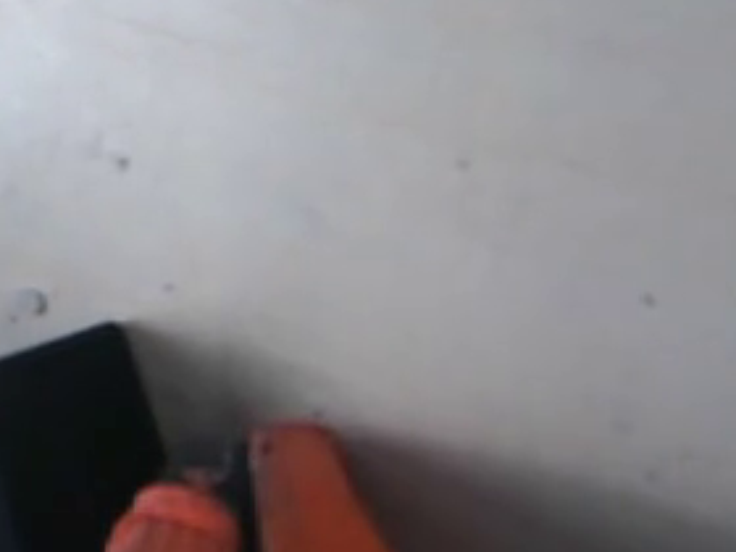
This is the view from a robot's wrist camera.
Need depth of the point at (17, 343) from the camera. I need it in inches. roughly 5.5 in
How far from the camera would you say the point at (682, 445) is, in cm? roughly 10.9 cm
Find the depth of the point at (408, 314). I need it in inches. roughly 4.6 in
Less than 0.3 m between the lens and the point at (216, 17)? yes
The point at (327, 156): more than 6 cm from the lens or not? yes
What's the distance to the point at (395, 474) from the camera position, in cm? roughly 12.1 cm
